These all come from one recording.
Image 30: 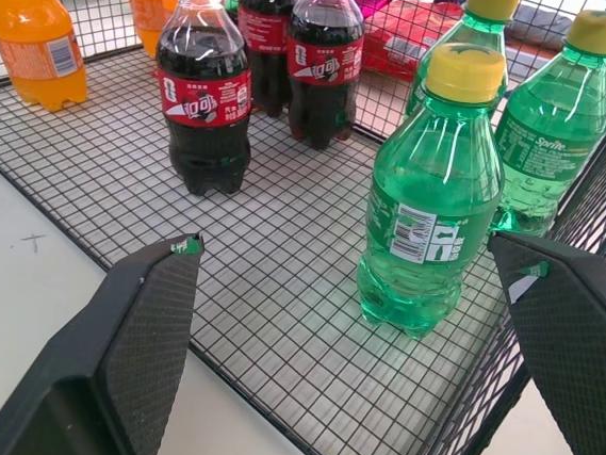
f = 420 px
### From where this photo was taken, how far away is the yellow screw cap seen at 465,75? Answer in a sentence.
The yellow screw cap seen at 465,75 lies at roughly 0.161 meters from the camera.

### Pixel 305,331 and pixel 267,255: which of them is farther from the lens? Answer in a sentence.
Of pixel 305,331 and pixel 267,255, the one farther from the camera is pixel 267,255.

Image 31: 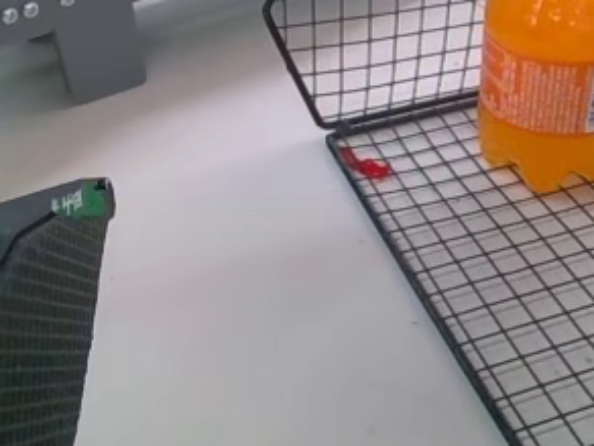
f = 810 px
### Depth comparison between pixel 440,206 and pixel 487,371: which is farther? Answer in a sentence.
Between pixel 487,371 and pixel 440,206, the one that lies farther from the camera is pixel 440,206.

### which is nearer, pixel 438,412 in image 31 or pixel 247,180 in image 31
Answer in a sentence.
Looking at pixel 438,412 in image 31 and pixel 247,180 in image 31, what sits nearer the lens is pixel 438,412 in image 31.

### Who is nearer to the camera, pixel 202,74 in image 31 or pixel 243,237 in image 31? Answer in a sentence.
Comparing pixel 202,74 in image 31 and pixel 243,237 in image 31, the smaller distance from the camera belongs to pixel 243,237 in image 31.

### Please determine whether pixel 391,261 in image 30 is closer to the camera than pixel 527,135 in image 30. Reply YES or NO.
YES.

